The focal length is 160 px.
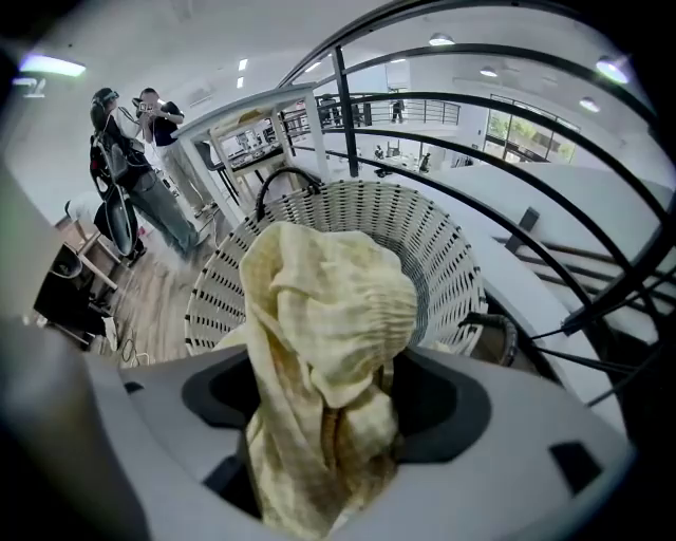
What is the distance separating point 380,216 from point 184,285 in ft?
3.946

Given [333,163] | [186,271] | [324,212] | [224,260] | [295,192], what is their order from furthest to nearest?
[333,163] → [186,271] → [324,212] → [295,192] → [224,260]

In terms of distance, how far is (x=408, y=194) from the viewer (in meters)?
0.299

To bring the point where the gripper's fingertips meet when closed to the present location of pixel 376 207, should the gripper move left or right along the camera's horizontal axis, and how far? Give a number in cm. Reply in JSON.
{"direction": "right", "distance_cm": 11.6}

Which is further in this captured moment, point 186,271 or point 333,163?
point 333,163

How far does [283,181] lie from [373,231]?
1.645 meters

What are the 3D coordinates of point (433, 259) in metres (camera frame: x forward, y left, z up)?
(0.277, -0.202, 0.020)

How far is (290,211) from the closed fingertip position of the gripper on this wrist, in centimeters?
28.8

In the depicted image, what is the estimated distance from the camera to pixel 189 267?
0.947m

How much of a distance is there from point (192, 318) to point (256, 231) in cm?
18.8

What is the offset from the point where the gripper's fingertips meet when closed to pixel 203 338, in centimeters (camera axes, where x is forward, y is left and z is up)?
(7.5, 17.2, -4.4)

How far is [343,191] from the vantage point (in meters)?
0.332

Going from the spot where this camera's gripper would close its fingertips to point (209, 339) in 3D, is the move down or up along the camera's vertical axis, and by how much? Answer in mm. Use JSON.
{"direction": "down", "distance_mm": 49}

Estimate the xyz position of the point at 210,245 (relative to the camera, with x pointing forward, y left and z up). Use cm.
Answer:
(106.7, 92.2, 18.9)

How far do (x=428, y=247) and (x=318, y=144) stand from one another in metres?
0.962

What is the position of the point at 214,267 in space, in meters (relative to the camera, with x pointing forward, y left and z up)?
(0.229, 0.187, 0.003)

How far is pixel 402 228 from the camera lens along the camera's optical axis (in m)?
0.350

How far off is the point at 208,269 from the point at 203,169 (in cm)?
86.1

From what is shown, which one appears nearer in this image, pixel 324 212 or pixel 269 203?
pixel 269 203

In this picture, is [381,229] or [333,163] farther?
[333,163]

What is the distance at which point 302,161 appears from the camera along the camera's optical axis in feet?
5.190

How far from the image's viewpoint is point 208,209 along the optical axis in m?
1.596

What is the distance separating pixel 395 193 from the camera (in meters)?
0.313

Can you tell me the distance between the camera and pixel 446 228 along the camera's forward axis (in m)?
0.235

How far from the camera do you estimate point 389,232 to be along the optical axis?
376 millimetres

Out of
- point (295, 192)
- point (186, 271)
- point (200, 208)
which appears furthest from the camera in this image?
point (200, 208)

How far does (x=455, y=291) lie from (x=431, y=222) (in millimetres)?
142
